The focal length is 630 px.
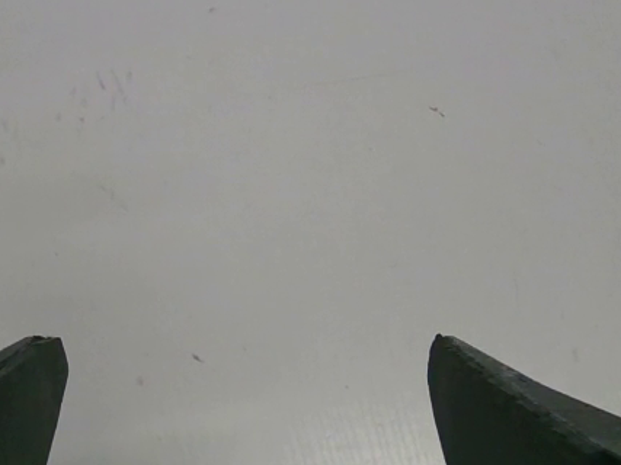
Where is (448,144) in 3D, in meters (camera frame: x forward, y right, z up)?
(0.442, 0.092, 0.059)

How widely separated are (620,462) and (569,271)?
35.7 cm

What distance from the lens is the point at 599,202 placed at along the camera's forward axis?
0.433 m

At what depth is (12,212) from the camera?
39.6 centimetres

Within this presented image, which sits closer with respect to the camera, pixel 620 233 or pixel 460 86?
pixel 620 233

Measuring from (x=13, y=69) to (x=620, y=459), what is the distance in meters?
0.463

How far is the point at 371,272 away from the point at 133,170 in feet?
0.558

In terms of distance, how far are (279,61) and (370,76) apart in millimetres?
65

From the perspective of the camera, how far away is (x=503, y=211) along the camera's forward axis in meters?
0.425

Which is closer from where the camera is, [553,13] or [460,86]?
[460,86]

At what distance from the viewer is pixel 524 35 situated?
0.485 metres

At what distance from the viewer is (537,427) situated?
9.4cm

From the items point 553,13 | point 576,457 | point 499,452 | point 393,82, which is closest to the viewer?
point 576,457

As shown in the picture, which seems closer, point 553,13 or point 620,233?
point 620,233

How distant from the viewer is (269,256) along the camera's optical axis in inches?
15.70

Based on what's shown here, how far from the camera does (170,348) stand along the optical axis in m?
0.370

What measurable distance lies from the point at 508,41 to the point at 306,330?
0.868ft

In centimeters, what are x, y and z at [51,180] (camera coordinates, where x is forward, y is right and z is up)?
(40.8, -17.2, 3.4)

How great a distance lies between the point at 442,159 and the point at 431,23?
0.113 metres

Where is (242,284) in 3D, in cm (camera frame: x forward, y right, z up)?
(39.0, -4.3, -3.2)

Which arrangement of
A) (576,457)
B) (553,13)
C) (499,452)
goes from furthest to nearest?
(553,13) > (499,452) > (576,457)

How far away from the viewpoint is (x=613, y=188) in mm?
439

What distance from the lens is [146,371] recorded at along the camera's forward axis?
363 mm
